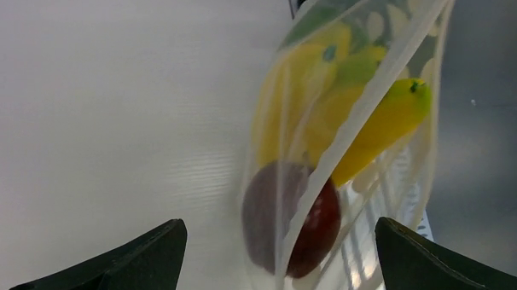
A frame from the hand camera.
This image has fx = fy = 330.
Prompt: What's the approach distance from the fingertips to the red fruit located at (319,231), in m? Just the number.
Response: 0.041

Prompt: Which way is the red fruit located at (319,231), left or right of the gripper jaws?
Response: right

